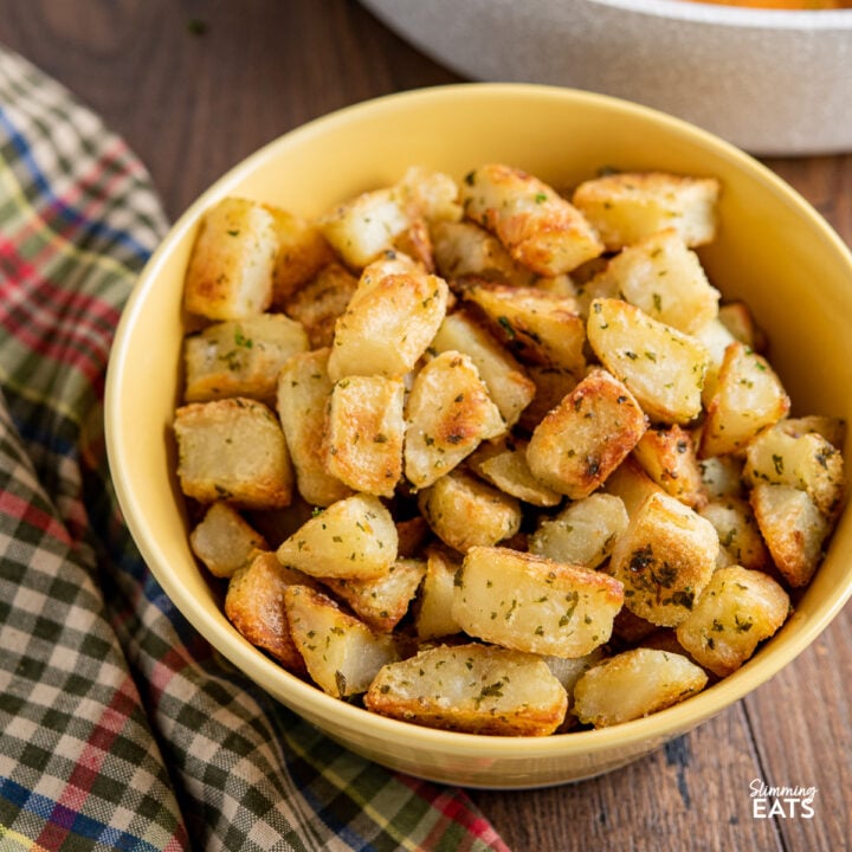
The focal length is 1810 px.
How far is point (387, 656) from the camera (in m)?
0.408
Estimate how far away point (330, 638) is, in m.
0.398
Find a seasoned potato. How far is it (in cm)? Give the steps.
Position in the image: (471, 691)
Edge pixels: (372, 684), (566, 698)
Size in pixels = √((566 − 372)² + (698 − 684)²) = 195 px
Physical size ≈ 4.2 cm
Distance from the camera = focal length × physical size / size in pixels = 1810 × 4.2 / 195 = 39.0 cm
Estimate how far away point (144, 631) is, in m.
0.464
